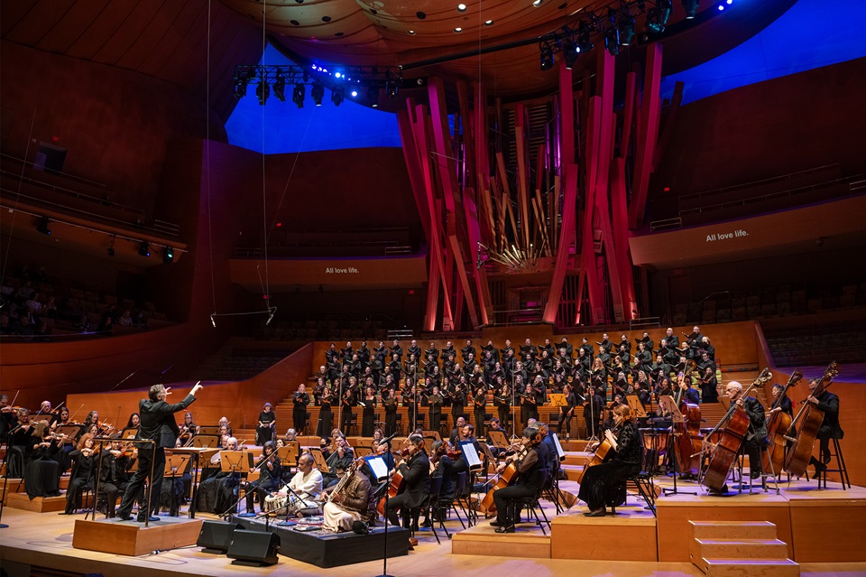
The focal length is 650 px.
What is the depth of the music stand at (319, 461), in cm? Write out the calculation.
Opposite edges: (314, 449), (325, 473)
Real size ≈ 31.1 cm
Size in pixels = √((325 − 314)² + (473 − 449)²) = 26 px
Distance from the camera = focal length × real size / size in pixels = 650 × 31.1 / 26 = 777.5 cm
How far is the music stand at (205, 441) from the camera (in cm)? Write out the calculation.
Opposite edges: (192, 440), (219, 441)
Real size ≈ 35.9 cm
Size in pixels = √((219 − 192)² + (441 − 440)²) = 27 px
Distance from the camera = focal length × real size / size in pixels = 650 × 35.9 / 27 = 864.3 cm
